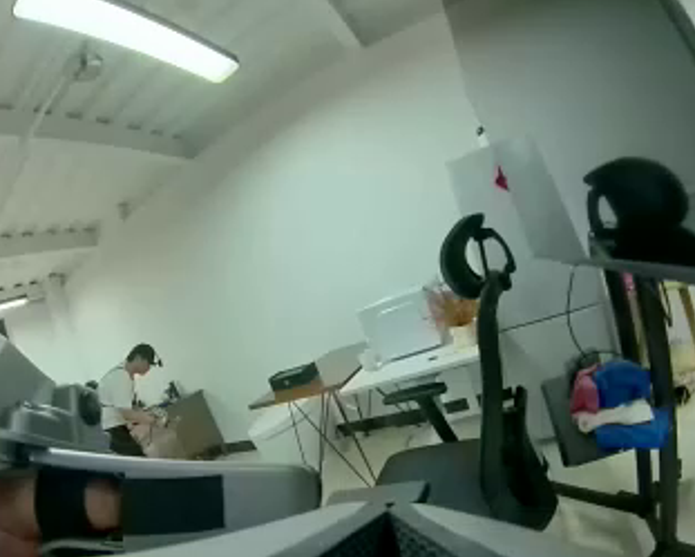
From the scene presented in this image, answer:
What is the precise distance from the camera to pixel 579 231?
463 mm

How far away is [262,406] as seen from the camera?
1.63 meters

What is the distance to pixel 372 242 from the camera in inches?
92.15

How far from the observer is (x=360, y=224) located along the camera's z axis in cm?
236.0

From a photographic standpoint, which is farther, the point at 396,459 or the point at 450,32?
the point at 450,32

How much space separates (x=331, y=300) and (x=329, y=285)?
11.6 cm

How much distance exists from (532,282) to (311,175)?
1.71 m

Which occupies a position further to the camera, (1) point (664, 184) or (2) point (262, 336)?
(2) point (262, 336)

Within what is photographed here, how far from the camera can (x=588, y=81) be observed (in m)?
0.25

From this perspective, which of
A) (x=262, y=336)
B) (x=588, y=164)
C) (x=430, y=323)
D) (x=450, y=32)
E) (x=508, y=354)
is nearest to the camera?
(x=588, y=164)

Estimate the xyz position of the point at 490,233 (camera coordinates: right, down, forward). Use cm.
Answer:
(32.1, -10.9, 73.5)

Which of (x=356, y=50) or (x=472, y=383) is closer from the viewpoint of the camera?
(x=472, y=383)

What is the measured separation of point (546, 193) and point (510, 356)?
1071 mm

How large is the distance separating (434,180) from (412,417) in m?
1.68

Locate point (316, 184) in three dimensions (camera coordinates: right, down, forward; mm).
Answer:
(-228, -677, 2469)

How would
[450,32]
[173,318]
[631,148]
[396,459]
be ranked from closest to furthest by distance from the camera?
[631,148] → [396,459] → [450,32] → [173,318]

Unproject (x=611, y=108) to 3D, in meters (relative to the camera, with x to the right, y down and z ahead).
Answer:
(0.214, -0.155, 0.230)

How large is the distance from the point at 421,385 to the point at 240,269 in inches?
81.48

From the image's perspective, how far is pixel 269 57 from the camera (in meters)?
2.22

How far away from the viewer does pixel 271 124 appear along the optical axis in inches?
101.58

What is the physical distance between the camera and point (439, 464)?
3.183ft

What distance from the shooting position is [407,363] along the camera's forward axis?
1237 mm

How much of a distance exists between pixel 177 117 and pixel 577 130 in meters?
2.96
